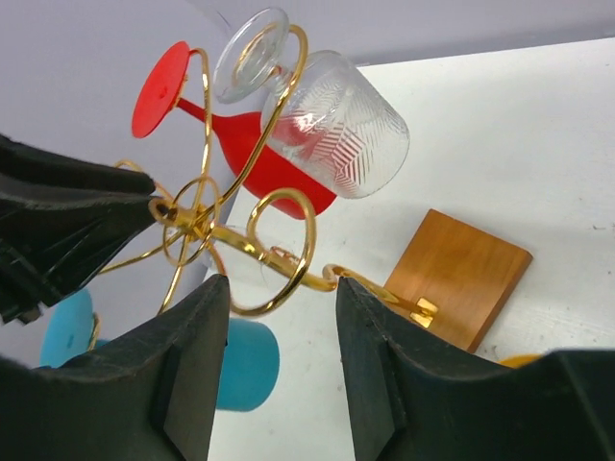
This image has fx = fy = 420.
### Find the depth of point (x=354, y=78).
approximately 285mm

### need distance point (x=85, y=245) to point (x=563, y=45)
approximately 525mm

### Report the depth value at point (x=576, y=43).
approximately 464mm

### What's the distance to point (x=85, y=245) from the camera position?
approximately 219mm

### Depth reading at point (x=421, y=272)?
approximately 476mm

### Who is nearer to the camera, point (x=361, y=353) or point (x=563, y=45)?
point (x=361, y=353)

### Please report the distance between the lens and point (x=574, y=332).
approximately 381mm

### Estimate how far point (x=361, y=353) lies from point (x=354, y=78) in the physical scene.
approximately 227mm

